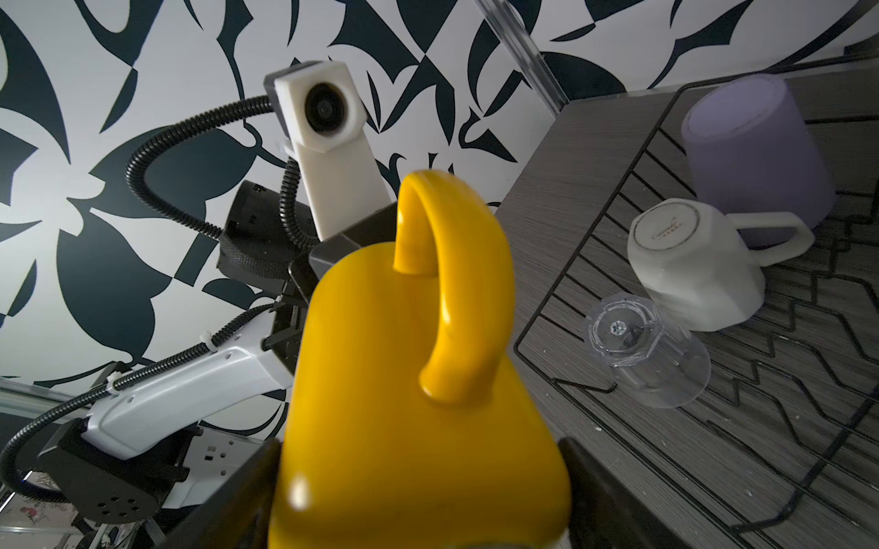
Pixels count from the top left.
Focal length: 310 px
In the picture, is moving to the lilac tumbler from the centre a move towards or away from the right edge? Towards
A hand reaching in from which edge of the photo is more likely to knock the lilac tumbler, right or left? Right
